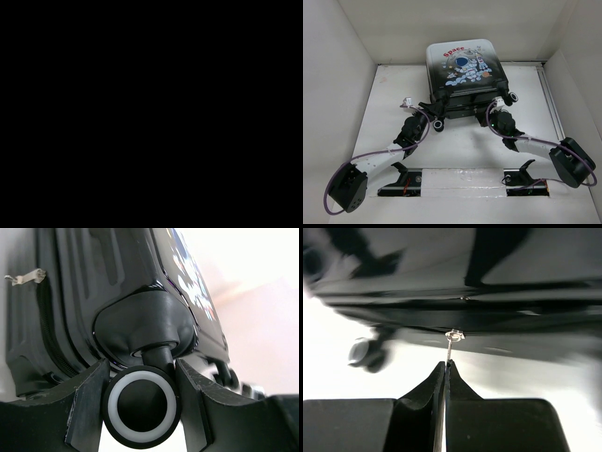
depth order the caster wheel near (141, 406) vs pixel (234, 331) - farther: pixel (234, 331)
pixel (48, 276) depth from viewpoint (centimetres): 21.5
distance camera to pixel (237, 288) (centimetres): 86.5
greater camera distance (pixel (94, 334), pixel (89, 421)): pixel (94, 334)
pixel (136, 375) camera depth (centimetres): 12.1
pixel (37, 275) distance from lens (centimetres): 22.1
